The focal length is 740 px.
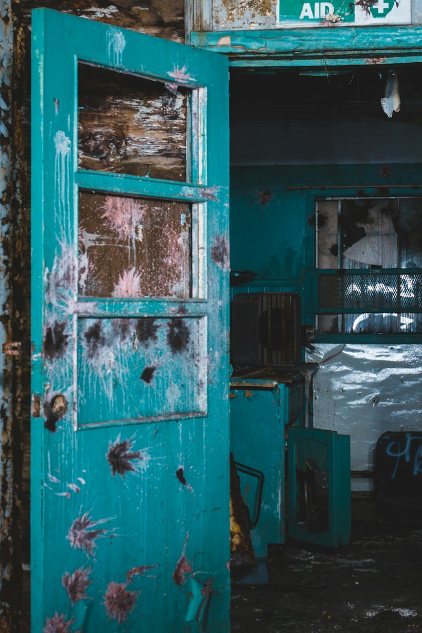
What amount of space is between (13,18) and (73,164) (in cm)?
76

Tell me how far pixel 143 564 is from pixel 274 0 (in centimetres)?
196

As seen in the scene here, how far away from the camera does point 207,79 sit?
2511 mm

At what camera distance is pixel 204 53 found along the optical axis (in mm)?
2520

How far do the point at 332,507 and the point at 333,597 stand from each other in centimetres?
78

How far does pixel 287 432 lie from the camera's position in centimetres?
423

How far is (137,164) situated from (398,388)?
3.67m

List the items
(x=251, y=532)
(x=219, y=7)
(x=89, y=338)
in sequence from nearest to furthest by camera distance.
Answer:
1. (x=89, y=338)
2. (x=219, y=7)
3. (x=251, y=532)

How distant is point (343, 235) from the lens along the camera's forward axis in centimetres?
588

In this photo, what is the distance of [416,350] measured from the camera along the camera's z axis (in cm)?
567

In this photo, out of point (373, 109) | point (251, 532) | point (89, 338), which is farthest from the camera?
point (373, 109)

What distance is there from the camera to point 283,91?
18.4ft

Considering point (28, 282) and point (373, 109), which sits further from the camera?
point (373, 109)

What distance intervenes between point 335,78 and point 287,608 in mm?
3467

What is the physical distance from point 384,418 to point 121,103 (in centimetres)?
378

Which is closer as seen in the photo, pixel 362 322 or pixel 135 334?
pixel 135 334

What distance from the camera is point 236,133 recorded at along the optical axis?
5964 millimetres

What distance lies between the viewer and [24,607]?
8.43ft

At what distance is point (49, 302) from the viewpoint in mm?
2139

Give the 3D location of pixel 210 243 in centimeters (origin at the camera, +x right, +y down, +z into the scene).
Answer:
(0, -25, 250)

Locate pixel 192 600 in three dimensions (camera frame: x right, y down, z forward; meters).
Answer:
(-0.06, 0.94, 2.41)

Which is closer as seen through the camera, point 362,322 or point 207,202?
point 207,202

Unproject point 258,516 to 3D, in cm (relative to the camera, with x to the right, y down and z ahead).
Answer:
(26, 111, 403)
